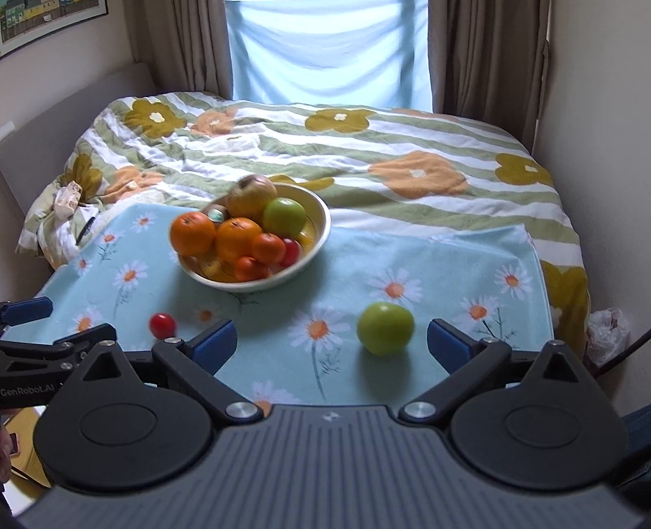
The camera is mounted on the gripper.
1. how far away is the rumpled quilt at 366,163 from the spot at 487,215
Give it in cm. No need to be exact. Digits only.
39
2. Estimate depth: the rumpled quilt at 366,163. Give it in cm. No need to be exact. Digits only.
89
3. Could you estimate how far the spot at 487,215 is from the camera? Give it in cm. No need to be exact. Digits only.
67
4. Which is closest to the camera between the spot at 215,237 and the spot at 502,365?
spot at 502,365
